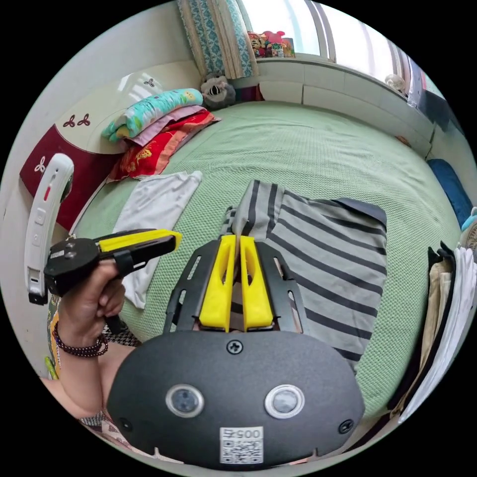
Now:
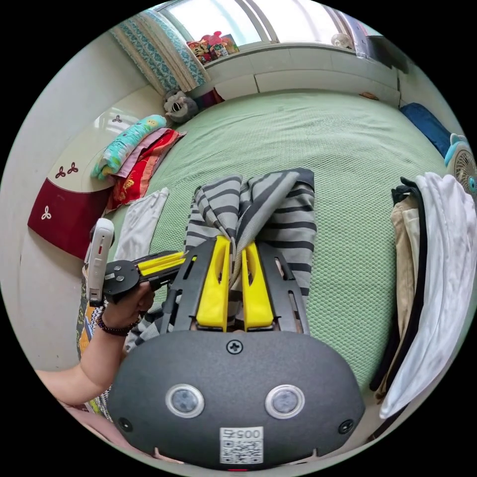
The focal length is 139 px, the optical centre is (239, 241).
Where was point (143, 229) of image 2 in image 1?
[159, 218]
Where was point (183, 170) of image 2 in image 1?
[221, 156]
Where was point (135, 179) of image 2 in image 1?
[154, 150]
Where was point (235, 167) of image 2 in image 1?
[298, 176]
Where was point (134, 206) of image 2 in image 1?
[147, 183]
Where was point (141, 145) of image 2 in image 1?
[170, 116]
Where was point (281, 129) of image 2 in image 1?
[339, 151]
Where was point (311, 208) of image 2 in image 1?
[384, 254]
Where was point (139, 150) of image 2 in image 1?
[166, 120]
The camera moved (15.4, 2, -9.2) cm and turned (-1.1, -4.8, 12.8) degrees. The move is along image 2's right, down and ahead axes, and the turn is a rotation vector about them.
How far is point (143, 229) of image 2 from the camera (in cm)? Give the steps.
Match in image 1: (159, 218)
Lens distortion: too large to triangulate
Depth by eye ≈ 42.1 cm
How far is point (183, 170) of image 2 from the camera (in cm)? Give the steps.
Match in image 1: (221, 156)
Lens distortion: too large to triangulate
Depth by eye ≈ 52.9 cm
